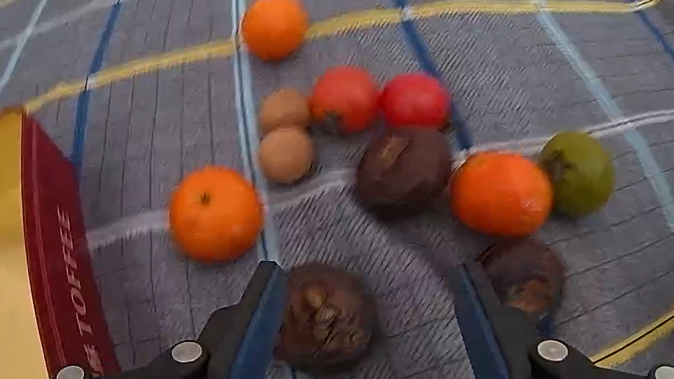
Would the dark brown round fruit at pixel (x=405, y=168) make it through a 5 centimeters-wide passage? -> yes
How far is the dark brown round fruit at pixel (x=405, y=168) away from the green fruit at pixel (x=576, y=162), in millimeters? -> 72 millimeters
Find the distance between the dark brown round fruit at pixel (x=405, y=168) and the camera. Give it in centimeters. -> 15.7 centimeters
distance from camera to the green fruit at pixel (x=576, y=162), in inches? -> 6.1 inches
